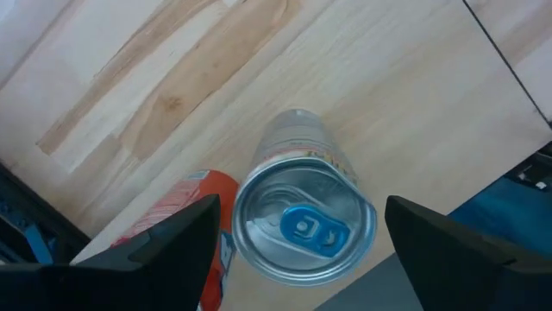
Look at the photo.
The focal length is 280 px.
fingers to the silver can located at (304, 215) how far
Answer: About 11 mm from the silver can located at (304, 215).
